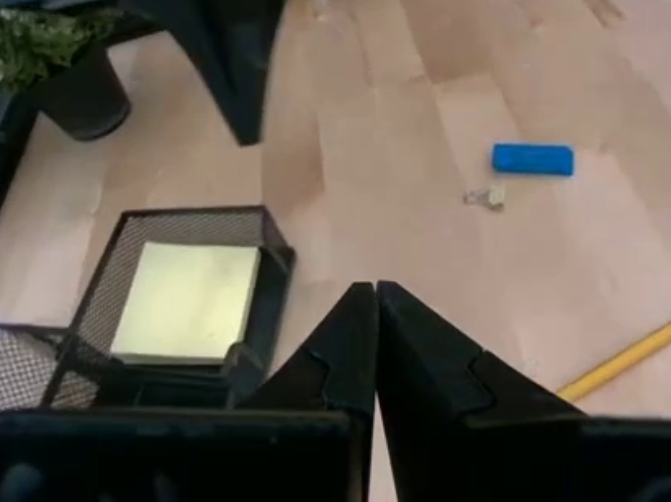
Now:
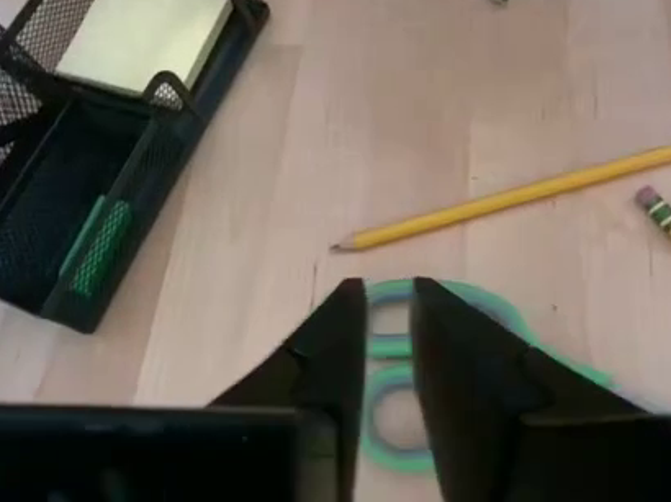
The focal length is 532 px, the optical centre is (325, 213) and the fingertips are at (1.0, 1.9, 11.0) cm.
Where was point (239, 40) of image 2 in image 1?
[276, 284]
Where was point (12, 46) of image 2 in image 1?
[75, 343]
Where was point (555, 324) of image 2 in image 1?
out of view
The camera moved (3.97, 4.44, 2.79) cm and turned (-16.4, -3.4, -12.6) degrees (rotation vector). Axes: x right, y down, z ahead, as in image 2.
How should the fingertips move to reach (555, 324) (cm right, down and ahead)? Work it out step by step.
In image 1: out of view, so can't triangulate
Depth ≈ 21.3 cm
Right of the camera = (x − centre x) × depth ÷ focal length = (555 − 325) × 21.3 ÷ 532 = 9.2 cm
Down from the camera = (y − centre y) × depth ÷ focal length = (324 − 213) × 21.3 ÷ 532 = 4.4 cm
Offset = (right, down, depth) − fingertips = (9.2, 4.4, 21.3) − (1.0, 1.9, 11.0) = (8.2, 2.5, 10.3) cm
Between the fingers? no
